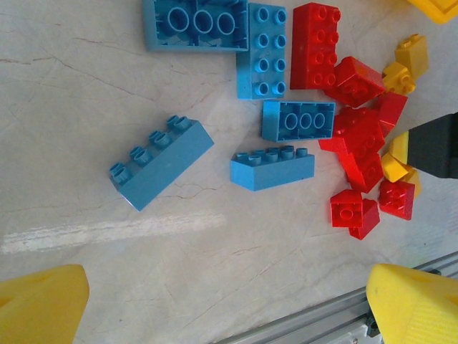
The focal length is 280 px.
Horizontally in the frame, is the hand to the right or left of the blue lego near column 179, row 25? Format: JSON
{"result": "right"}
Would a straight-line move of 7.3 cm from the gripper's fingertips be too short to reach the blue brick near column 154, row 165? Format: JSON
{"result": true}
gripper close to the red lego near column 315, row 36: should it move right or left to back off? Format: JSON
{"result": "left"}
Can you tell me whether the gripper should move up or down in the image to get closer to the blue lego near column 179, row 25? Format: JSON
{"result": "up"}
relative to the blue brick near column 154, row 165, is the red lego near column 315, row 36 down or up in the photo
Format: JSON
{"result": "up"}
